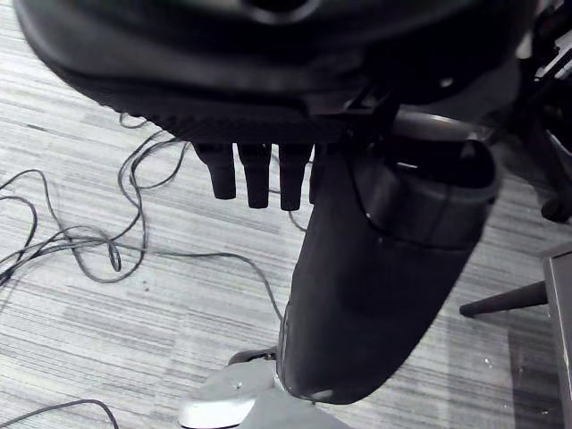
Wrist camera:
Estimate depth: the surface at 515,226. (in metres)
Depth: 0.780 m.
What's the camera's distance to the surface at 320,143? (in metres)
About 0.073 m.
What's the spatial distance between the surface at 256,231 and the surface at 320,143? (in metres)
Close to 0.636 m.
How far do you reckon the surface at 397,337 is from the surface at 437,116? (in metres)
That's roughly 0.052 m.
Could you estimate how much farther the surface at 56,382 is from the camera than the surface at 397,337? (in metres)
The surface at 56,382 is 0.444 m farther back.
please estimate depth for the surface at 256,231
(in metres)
Estimated at 0.697 m.
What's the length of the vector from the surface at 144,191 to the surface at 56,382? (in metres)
approx 0.439 m
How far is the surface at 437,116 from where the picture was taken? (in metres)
0.054 m, roughly.
